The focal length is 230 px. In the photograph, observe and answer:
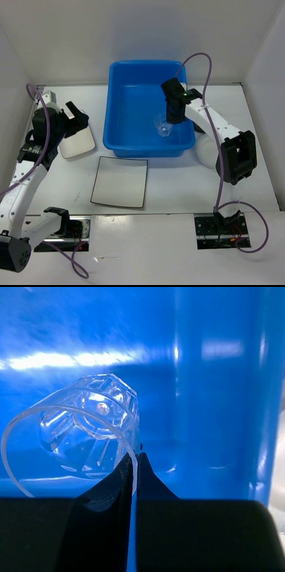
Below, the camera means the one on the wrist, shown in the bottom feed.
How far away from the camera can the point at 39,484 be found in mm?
300

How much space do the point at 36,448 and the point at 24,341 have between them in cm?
12.4

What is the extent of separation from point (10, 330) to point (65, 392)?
8.4 centimetres

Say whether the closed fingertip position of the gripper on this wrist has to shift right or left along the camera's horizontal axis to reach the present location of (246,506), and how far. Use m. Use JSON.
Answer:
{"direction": "right", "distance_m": 0.019}

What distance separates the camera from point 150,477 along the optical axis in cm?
10.0

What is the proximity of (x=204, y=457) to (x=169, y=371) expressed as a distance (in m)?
0.107

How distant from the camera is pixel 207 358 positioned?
0.241m

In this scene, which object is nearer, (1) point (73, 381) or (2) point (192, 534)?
(2) point (192, 534)

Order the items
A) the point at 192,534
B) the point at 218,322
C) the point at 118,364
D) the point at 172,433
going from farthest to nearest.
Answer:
the point at 172,433
the point at 118,364
the point at 218,322
the point at 192,534

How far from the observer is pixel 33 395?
266 mm

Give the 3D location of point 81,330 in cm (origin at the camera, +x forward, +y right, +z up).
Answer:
(24.3, -6.4, 10.4)

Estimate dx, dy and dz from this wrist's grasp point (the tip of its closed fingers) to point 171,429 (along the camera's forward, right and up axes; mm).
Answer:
(130, 38, 18)

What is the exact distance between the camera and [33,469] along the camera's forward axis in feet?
0.973

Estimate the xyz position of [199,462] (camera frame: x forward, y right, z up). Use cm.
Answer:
(27.8, 6.8, -3.9)

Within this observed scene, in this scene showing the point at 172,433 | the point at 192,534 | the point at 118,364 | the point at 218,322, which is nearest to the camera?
the point at 192,534

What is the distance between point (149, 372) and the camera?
0.843 ft

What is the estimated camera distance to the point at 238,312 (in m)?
0.222

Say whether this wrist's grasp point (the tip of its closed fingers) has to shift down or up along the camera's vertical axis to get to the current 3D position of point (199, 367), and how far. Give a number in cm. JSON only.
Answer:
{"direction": "up", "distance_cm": 8.4}

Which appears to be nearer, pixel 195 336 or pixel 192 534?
pixel 192 534

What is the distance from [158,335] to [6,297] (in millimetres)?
157

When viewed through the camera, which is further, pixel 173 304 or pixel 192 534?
pixel 173 304

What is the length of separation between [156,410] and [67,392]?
0.101 meters

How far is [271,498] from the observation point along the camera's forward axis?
30.4cm

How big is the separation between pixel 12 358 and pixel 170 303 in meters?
0.178

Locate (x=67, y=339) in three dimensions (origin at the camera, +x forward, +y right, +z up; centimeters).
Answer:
(24.6, -8.0, 9.5)

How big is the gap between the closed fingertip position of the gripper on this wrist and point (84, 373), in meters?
0.148

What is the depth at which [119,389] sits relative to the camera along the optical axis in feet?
0.842
